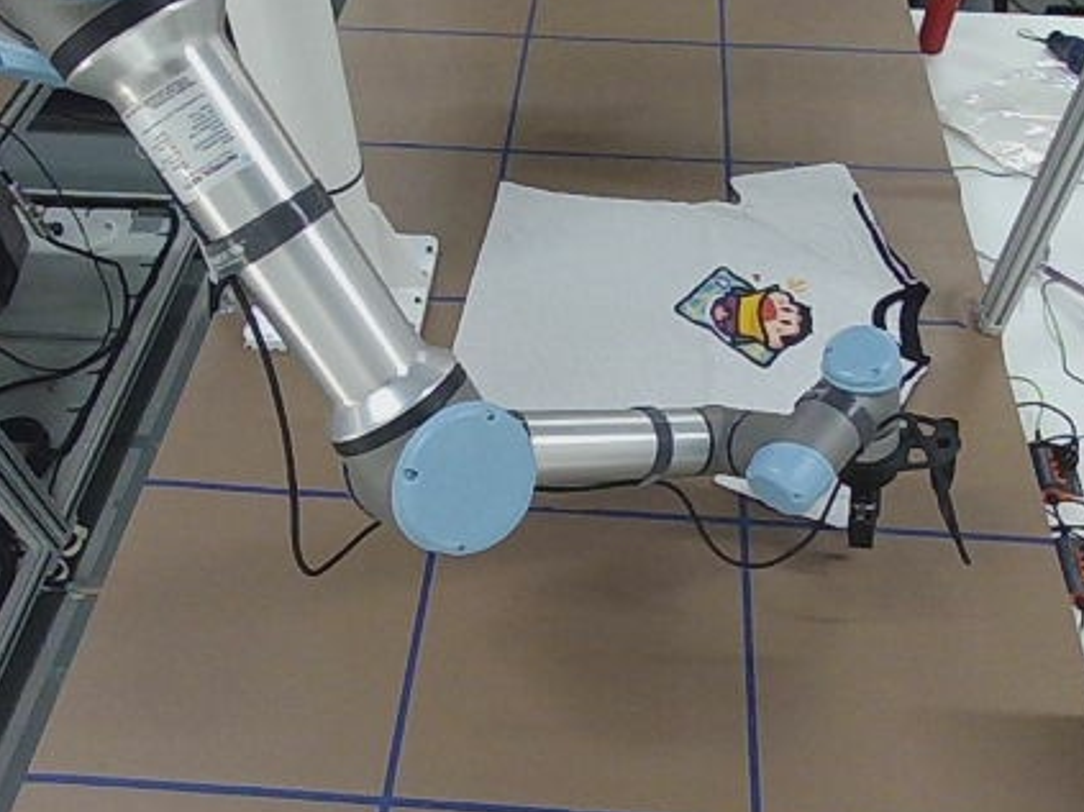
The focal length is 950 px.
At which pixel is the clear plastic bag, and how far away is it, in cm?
(1016, 113), 197.1 cm
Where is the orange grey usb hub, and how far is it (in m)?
(1057, 467), 1.379 m
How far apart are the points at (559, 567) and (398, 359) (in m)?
0.55
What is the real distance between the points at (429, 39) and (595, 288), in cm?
83.3
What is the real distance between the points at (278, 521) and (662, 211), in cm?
85.0
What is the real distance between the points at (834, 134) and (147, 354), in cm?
180.0
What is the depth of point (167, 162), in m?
0.60
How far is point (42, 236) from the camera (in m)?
2.65
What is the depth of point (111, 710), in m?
1.08
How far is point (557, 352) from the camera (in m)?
1.41
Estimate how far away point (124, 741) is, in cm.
106.0
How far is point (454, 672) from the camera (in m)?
1.11
